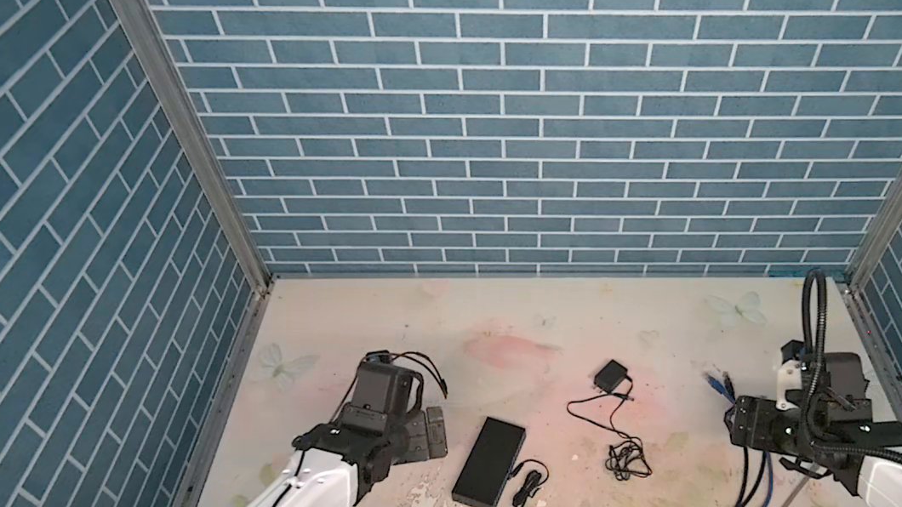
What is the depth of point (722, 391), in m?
1.061
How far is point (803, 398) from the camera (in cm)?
71.2
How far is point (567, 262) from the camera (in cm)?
126.0
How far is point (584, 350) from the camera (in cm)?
113.6
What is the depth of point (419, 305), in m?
1.213
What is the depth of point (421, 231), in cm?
120.1
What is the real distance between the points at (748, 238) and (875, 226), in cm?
23.5
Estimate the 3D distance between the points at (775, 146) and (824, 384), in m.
0.526
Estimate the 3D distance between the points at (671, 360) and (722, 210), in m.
0.297
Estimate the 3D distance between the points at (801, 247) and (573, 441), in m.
0.620
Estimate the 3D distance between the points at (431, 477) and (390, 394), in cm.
31.2
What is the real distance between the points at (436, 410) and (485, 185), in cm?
46.3
